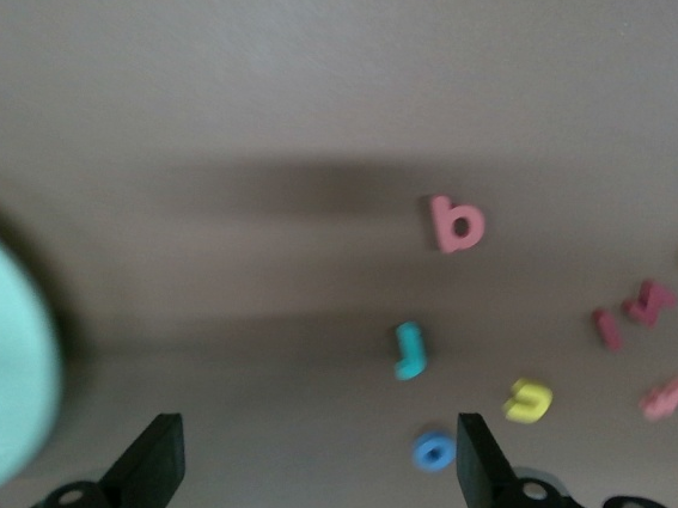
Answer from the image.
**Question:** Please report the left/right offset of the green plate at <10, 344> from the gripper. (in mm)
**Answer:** Left by 172 mm.

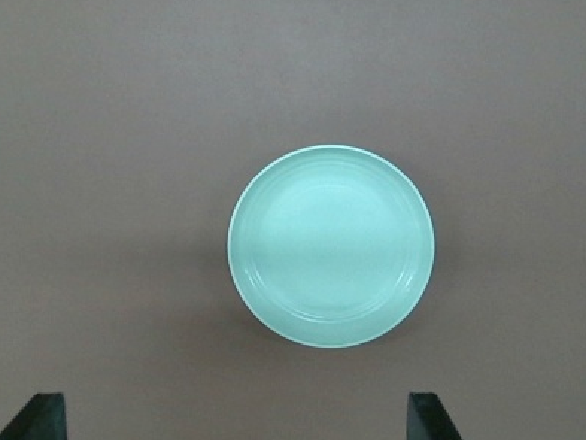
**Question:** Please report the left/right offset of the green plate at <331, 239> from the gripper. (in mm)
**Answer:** Right by 66 mm.

